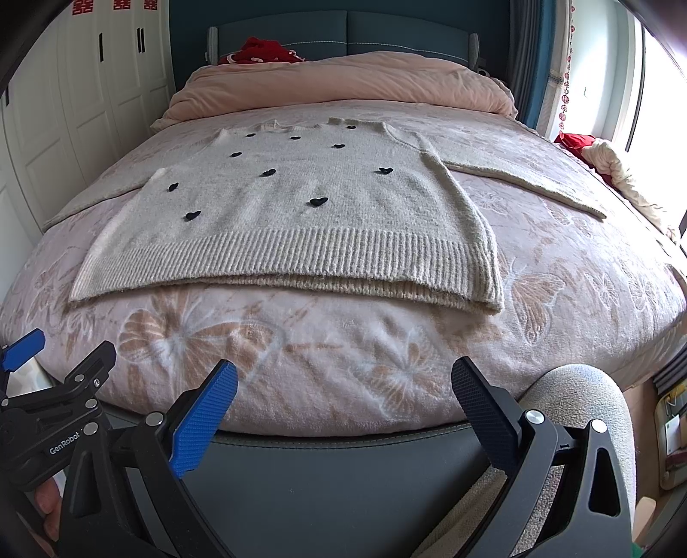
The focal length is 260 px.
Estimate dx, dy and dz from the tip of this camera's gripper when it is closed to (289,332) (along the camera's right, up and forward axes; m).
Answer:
(-0.041, 0.006, 0.056)

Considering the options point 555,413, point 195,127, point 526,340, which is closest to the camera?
point 555,413

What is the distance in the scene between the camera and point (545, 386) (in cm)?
15.6

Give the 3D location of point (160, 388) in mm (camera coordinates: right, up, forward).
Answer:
(-142, -77, 159)

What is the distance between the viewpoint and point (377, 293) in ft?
0.660

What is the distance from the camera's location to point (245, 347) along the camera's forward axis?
0.178m

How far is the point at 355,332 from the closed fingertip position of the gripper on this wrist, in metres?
0.059

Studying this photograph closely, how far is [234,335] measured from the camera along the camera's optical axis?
182 millimetres

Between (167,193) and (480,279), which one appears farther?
(167,193)

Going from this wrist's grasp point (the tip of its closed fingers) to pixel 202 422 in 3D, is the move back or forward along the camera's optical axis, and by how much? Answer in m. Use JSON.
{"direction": "back", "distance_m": 0.055}

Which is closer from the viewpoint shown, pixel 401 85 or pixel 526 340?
pixel 526 340

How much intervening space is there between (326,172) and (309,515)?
371mm

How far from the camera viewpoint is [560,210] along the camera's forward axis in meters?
0.343

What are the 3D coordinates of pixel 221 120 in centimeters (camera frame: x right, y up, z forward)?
(-43.4, 59.1, 72.3)

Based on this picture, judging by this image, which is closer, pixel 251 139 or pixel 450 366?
pixel 450 366

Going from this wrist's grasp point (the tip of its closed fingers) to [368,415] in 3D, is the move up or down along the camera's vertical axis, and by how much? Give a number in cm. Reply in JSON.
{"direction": "down", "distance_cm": 4.9}

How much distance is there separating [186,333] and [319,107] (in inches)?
35.26

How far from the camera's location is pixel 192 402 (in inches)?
2.87

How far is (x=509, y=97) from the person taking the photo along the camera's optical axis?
1.056 metres

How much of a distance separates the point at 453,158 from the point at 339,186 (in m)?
0.262

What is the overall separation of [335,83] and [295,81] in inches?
6.28

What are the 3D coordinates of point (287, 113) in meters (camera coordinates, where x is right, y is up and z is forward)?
(-0.181, 0.556, 0.698)

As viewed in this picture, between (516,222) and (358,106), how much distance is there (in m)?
0.757

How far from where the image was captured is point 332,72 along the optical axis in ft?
2.650

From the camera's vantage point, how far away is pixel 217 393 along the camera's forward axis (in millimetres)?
89

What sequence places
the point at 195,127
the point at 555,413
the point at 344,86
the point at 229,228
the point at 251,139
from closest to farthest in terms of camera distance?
1. the point at 555,413
2. the point at 229,228
3. the point at 251,139
4. the point at 195,127
5. the point at 344,86

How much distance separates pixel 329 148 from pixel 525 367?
0.423 metres
